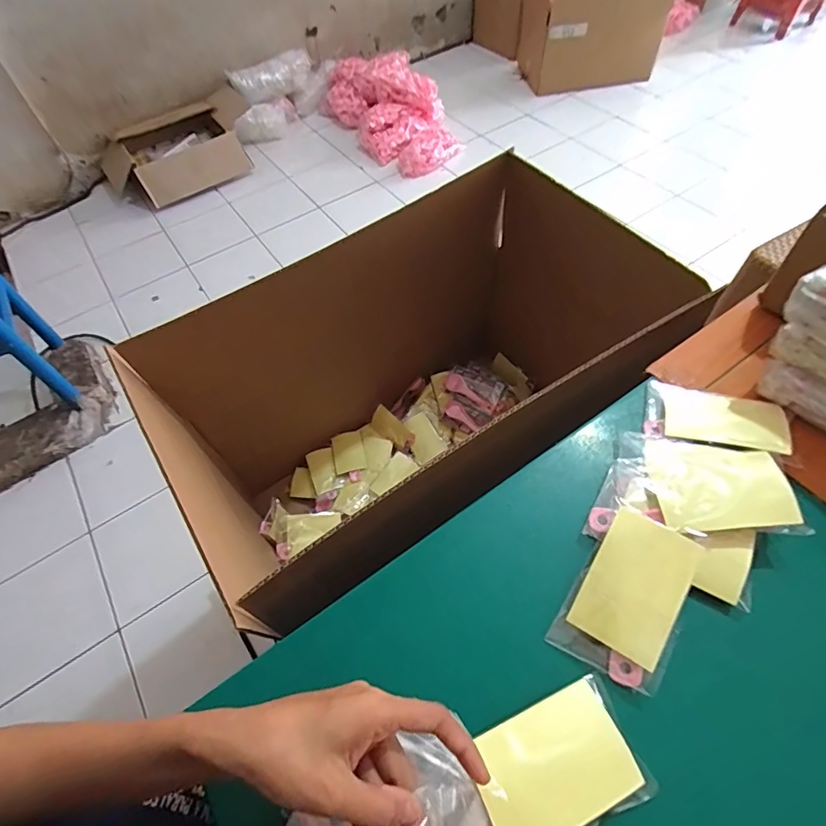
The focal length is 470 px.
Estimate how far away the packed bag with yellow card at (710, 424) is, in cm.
41.0
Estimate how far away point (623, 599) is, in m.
0.321
